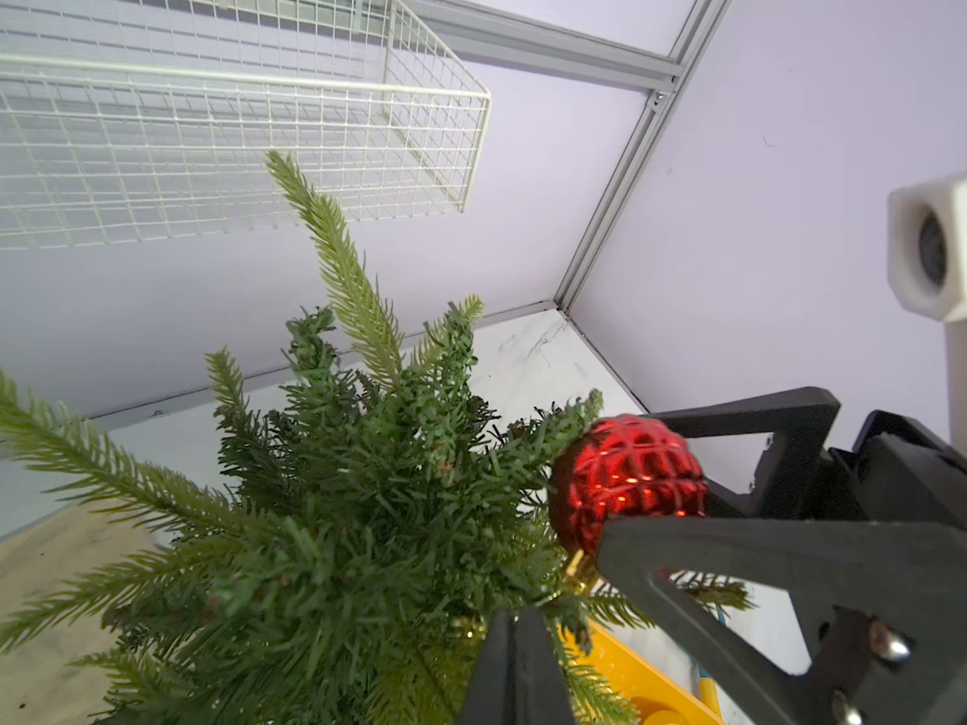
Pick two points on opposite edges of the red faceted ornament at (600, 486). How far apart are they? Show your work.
True size ≈ 4.8 cm
Edge pixels: (550, 505), (690, 453)
Size in pixels = √((690 − 550)² + (505 − 453)²) = 149 px
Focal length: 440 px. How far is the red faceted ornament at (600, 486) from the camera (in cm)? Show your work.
Distance from the camera = focal length × true size ÷ size in pixels = 440 × 4.8 ÷ 149 = 14.2 cm
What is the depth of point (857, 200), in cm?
52.3
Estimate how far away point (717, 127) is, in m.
0.618
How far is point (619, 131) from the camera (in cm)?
65.8
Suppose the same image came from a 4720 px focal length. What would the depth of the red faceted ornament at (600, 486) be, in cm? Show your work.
Distance from the camera = focal length × true size ÷ size in pixels = 4720 × 4.8 ÷ 149 = 152.1 cm
